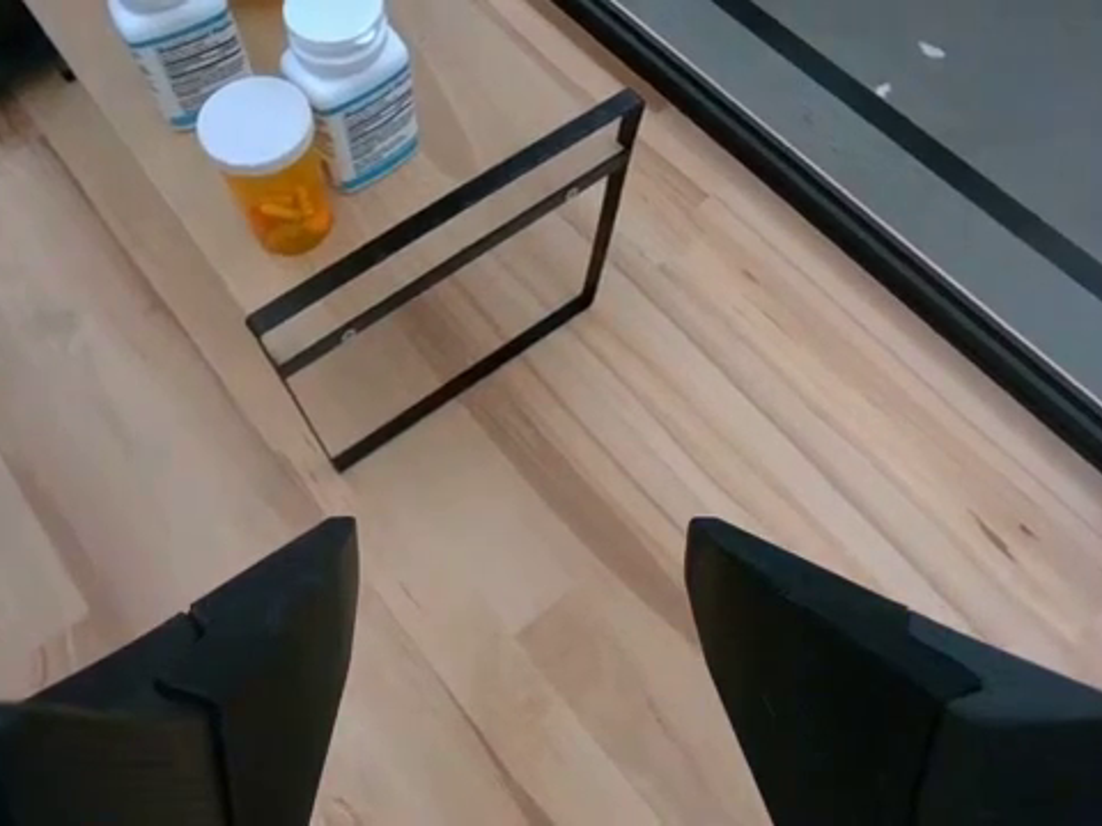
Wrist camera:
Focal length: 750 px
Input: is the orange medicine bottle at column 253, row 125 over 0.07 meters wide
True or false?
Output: False
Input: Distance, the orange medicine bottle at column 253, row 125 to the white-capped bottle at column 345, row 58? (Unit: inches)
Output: Roughly 1.7 inches in a straight line.
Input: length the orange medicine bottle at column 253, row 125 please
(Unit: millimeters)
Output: Best guess, 73 millimeters.
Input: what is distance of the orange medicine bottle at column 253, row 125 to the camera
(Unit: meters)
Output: The camera is 0.292 meters from the orange medicine bottle at column 253, row 125.
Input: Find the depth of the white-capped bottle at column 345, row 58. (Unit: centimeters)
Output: It's roughly 29.0 centimeters from the lens.
